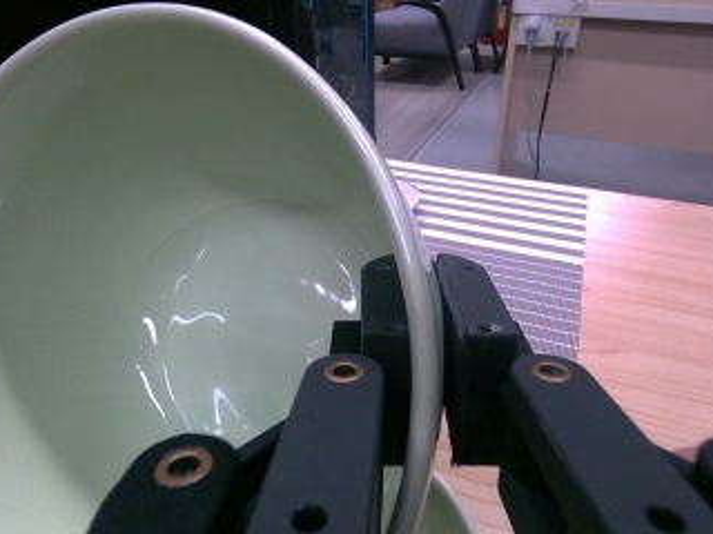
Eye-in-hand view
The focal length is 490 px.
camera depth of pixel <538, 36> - 1381 mm
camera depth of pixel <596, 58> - 1364 mm
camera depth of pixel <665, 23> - 1266 mm
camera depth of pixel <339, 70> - 1858 mm
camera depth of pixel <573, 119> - 1472 mm
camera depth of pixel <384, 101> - 2858 mm
